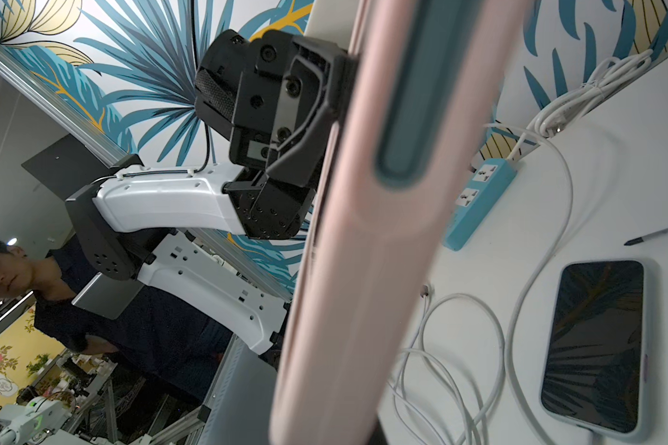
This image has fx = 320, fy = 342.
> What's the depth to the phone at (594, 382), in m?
0.273 m
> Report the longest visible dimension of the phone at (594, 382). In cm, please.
14.8 cm
